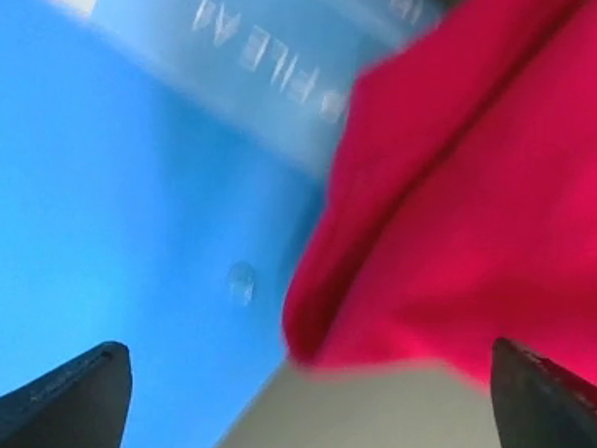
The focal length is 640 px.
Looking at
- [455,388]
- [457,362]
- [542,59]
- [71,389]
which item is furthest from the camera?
[455,388]

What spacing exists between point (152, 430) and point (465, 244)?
0.118 m

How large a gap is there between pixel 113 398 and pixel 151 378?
58 mm

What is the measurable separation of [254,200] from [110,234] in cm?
4.3

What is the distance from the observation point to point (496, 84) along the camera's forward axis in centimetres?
13.9

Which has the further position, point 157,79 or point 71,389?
point 157,79

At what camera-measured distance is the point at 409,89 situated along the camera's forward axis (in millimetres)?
140

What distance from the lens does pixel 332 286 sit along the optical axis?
154 millimetres

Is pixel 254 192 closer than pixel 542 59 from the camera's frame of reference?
No

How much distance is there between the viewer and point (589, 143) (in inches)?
5.52

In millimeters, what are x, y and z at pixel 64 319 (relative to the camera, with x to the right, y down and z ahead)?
(-70, 29, 189)

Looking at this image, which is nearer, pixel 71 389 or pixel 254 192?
pixel 71 389

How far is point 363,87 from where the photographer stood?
14.1 cm

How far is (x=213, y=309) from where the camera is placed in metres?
0.177

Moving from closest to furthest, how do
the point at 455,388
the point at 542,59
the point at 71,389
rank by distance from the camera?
the point at 71,389 < the point at 542,59 < the point at 455,388

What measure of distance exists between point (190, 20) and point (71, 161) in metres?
0.050

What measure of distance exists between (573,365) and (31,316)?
153 millimetres

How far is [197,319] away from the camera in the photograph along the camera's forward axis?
0.589 ft

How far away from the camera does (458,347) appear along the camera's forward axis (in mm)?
157

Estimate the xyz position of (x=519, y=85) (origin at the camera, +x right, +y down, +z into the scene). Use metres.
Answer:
(0.047, -0.030, 0.139)

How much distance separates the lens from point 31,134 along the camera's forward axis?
0.166 m

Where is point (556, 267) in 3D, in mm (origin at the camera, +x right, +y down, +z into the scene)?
(61, 10, 150)

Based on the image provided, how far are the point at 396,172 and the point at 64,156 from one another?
0.086 m
